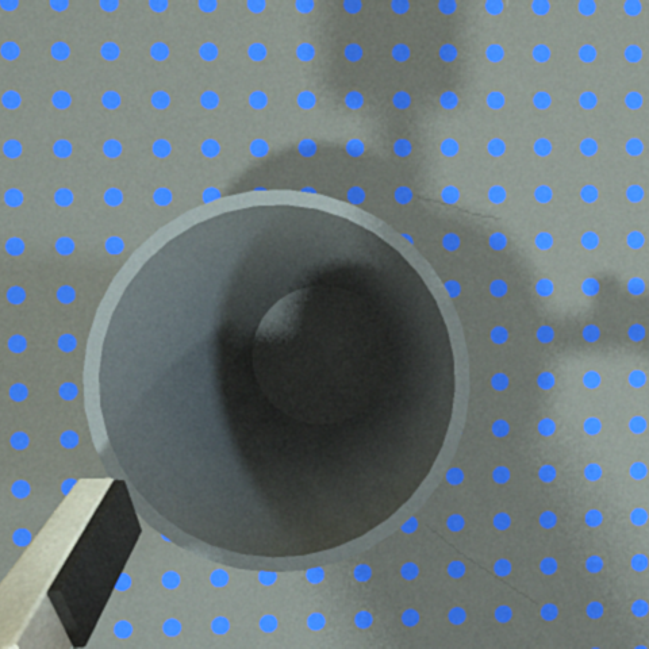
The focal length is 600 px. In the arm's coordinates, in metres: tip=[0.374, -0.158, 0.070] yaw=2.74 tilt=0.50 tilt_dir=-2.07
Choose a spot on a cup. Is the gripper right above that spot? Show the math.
Cup: pixel (276, 380)
Spot straight below the gripper: (436, 473)
Gap right in the picture: about -0.047 m
Gap up in the picture: about 0.011 m
Picture right, in the arm's axes = (cos(yaw), sin(yaw)) = (cos(2.74), sin(2.74)) = (-0.920, 0.391)
Picture up, in the arm's axes = (-sin(yaw), cos(yaw)) = (-0.391, -0.920)
Move = gap right * picture right + gap up * picture up = -0.047 * (-0.920, 0.391) + 0.011 * (-0.391, -0.920) = (0.039, -0.028) m
Goal = tip + move = (0.374, -0.158) + (0.039, -0.028) = (0.413, -0.186) m
Length of the move = sqrt(0.039^2 + (-0.028)^2) = 0.048 m
Lined up (within 0.02 m)? 0.048 >= 0.02, so no
